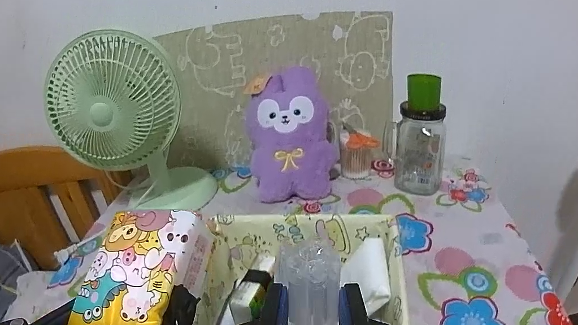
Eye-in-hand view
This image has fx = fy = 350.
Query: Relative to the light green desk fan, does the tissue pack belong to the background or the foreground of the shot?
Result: the foreground
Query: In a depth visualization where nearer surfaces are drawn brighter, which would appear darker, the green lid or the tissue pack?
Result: the green lid
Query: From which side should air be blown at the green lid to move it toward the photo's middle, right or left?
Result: right
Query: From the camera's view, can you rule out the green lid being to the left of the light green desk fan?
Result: yes
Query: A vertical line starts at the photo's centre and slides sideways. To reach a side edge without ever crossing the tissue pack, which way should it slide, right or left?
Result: right
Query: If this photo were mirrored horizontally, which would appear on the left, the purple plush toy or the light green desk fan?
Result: the purple plush toy
